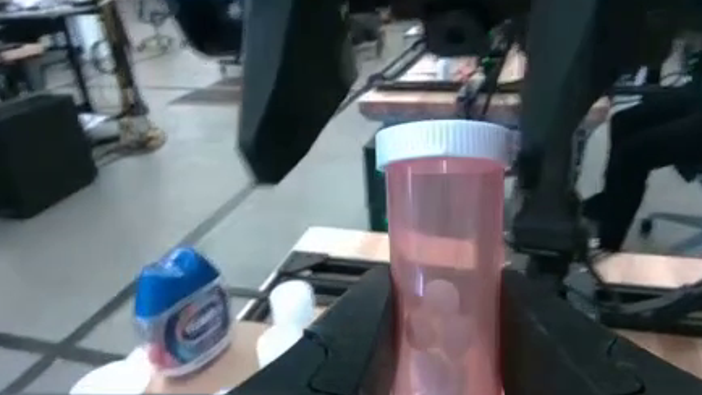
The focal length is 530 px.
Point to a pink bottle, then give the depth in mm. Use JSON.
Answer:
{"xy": [444, 321], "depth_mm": 98}

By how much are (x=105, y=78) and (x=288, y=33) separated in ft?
16.24

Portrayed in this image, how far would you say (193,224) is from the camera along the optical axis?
9.281 ft

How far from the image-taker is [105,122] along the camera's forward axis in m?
3.94

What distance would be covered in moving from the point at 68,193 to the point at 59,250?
2.140 feet

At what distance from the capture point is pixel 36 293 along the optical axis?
7.789ft

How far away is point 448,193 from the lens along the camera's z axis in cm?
9.8

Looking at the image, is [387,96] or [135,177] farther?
[135,177]

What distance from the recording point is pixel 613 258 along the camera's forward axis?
2.451ft

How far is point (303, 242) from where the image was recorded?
2.940ft

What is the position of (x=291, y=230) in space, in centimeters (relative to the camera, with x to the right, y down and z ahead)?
(-28.9, 16.8, 268.0)

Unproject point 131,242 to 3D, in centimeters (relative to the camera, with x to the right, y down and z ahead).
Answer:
(-108.1, 22.3, 271.9)

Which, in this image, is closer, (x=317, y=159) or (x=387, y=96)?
(x=387, y=96)

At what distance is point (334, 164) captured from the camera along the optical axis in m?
3.44

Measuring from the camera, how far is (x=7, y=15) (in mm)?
3503

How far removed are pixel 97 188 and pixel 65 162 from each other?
9.09 inches

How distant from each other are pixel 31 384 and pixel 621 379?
2208 mm

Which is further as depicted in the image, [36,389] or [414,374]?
[36,389]
